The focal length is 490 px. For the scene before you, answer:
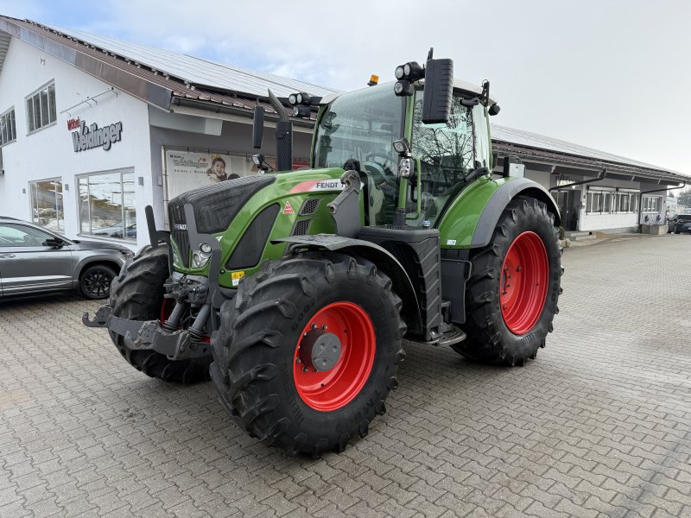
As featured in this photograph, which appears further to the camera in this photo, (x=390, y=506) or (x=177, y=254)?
(x=177, y=254)

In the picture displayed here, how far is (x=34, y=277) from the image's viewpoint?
7281 mm

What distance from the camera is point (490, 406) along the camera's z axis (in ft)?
12.4

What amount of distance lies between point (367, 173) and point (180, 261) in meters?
1.60

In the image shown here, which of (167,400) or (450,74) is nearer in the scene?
(450,74)

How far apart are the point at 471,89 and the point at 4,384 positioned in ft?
16.2

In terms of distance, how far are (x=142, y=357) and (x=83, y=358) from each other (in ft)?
5.64

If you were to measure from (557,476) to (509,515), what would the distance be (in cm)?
51

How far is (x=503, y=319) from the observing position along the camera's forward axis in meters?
4.42

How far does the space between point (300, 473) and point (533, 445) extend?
1.51 m

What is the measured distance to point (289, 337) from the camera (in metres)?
2.69

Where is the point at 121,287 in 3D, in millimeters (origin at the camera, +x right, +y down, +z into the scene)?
(-1712, 221, 3736)

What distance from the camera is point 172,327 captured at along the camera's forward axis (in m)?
3.35

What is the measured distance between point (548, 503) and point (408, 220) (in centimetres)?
221

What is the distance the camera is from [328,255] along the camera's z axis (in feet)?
9.95

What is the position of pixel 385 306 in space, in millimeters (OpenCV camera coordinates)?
(256, 300, 3113)

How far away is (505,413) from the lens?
12.0 ft

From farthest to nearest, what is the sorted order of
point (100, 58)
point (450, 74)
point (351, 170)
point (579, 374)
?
point (100, 58)
point (579, 374)
point (351, 170)
point (450, 74)

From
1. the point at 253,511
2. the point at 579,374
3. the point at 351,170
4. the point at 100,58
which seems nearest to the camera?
the point at 253,511

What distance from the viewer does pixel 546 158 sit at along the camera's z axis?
15656 millimetres

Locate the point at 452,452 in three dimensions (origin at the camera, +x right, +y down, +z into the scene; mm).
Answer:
(672, 1221, 3080)

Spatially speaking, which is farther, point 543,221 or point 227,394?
point 543,221

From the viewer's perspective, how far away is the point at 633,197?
2578 centimetres
